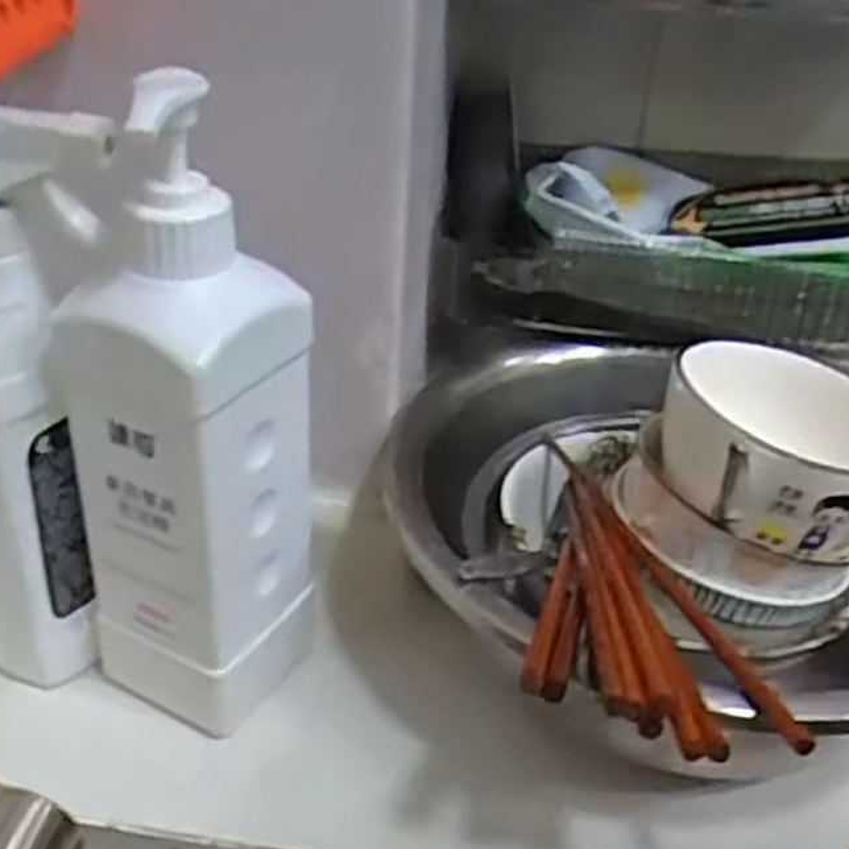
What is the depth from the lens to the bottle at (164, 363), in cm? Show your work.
Edges: (185, 68), (185, 722)
Physical size parallel to the image plane ≈ 27.5 cm
Apparent size = 722 - 68 = 654 px
Focal length ≈ 1040 px
Distance from the camera = focal length * physical size / apparent size = 1040 * 27.5 / 654 = 43.7 cm
